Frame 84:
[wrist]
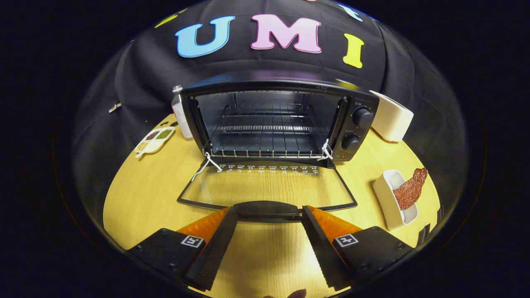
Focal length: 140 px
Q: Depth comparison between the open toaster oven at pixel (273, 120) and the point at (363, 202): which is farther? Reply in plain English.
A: The open toaster oven at pixel (273, 120) is deeper.
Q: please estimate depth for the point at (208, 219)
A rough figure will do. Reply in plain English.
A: 107 millimeters, roughly.
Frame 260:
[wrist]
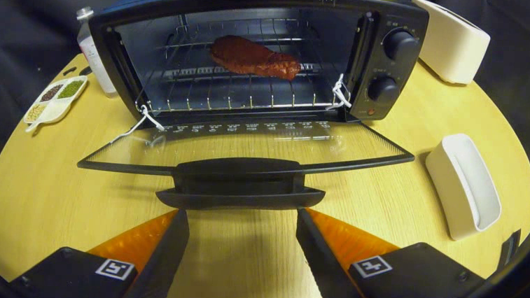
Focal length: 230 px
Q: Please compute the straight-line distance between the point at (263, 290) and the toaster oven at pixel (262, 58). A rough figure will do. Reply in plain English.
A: Looks like 320 millimeters.
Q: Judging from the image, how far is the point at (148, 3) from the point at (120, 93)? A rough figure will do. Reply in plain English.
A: My estimate is 127 millimeters.
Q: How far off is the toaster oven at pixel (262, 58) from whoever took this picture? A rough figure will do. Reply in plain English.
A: Estimated at 296 millimeters.
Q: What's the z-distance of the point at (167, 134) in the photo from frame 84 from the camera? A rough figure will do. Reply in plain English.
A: Roughly 370 millimeters.
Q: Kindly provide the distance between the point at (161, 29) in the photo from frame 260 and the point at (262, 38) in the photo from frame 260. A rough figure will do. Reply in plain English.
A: Straight line: 184 millimeters.
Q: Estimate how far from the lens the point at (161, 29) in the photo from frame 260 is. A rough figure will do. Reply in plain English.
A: It's 265 millimeters away.
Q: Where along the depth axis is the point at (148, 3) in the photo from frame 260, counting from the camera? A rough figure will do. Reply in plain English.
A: 131 millimeters.
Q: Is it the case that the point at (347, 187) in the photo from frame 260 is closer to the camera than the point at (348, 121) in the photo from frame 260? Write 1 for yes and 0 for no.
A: 1
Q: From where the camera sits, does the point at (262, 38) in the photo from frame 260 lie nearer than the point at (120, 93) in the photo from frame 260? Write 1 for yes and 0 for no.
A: 0
